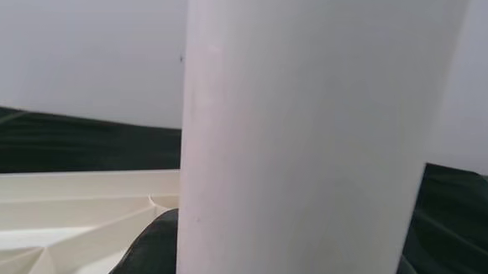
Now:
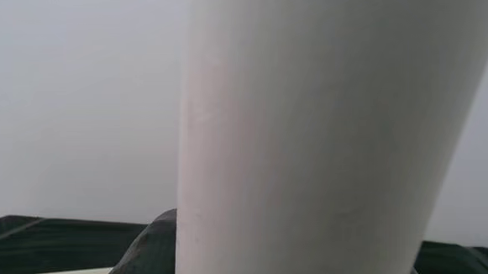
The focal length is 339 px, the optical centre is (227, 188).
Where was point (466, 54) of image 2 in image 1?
out of view
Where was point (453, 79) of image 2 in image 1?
out of view
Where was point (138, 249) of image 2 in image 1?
on the gripper
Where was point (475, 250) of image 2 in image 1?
out of view
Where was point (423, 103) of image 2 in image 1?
out of view
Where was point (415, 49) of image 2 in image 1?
out of view
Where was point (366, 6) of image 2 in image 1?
out of view
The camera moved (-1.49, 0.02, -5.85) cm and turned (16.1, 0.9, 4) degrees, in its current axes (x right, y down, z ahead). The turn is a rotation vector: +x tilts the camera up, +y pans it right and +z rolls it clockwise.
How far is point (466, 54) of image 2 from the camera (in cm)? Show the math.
Same point in image 1: out of view, so can't triangulate
Depth by eye ≈ 4.5 cm
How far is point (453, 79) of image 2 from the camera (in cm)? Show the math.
Same point in image 1: out of view, so can't triangulate
Depth by eye ≈ 4.7 cm
